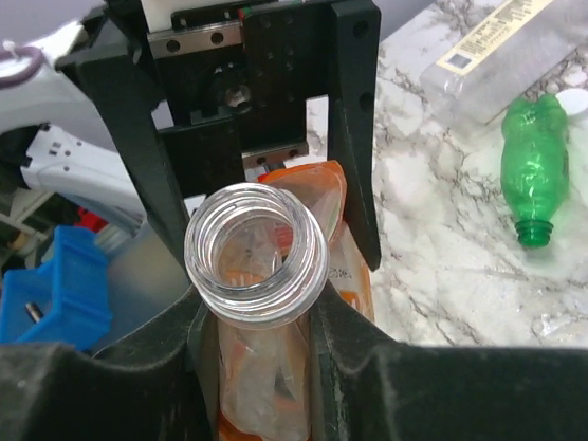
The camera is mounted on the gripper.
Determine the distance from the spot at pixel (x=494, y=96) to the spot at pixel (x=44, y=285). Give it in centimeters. About 83.4cm apart.
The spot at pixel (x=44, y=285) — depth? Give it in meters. Approximately 0.800m.
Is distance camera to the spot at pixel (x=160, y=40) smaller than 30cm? yes
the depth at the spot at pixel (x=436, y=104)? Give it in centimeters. 52.8cm from the camera.
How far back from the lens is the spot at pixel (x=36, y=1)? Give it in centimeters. Looks like 53.6cm.
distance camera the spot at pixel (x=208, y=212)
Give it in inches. It's 4.4in away.
